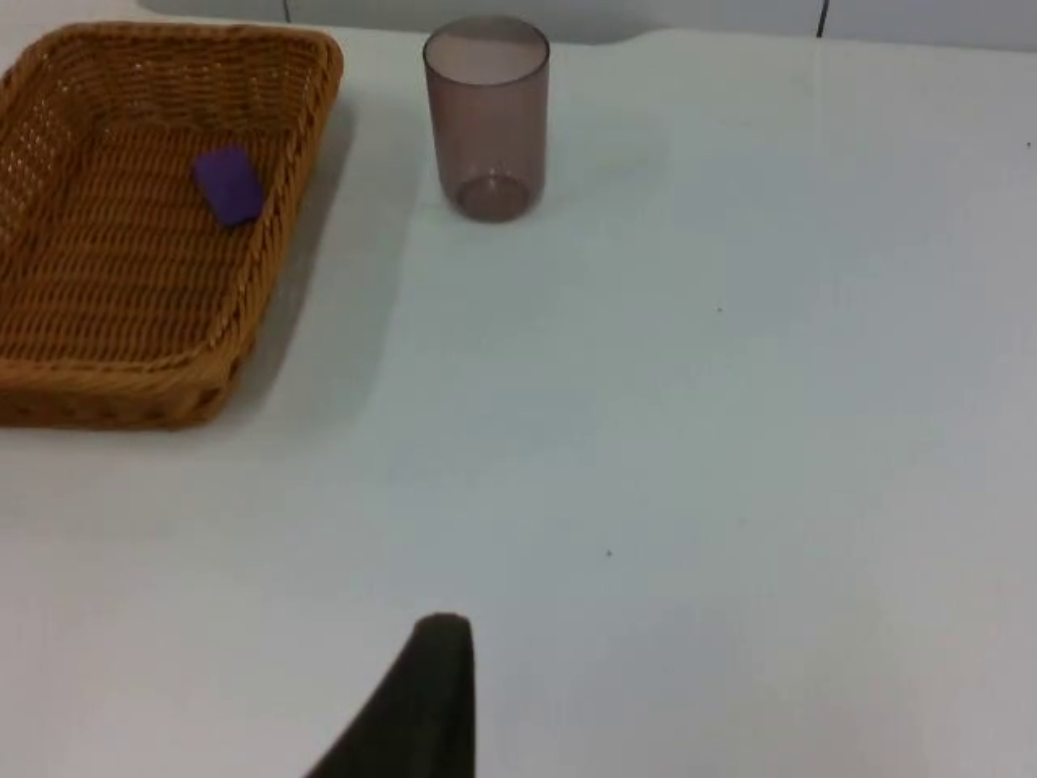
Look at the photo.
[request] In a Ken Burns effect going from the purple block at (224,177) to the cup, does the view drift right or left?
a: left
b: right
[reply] b
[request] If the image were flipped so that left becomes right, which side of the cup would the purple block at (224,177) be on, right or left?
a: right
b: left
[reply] a
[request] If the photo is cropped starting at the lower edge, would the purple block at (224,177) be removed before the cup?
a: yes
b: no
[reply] a
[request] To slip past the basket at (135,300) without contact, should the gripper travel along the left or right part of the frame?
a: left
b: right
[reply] b
